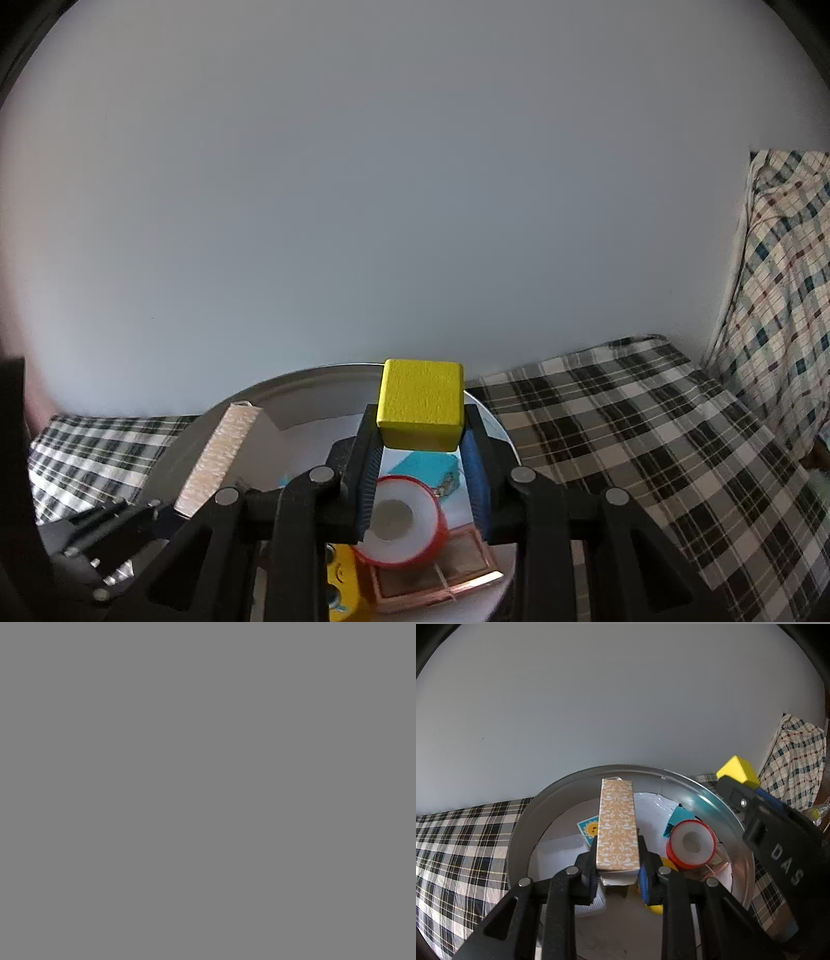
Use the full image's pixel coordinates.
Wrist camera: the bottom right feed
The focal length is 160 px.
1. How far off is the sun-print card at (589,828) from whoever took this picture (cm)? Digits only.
17.8
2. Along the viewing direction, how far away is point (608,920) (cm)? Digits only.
12.6
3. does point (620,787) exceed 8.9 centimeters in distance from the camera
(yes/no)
yes
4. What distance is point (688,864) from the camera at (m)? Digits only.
0.137
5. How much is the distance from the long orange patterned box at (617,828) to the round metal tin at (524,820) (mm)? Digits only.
115
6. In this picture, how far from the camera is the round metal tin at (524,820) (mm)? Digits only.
152
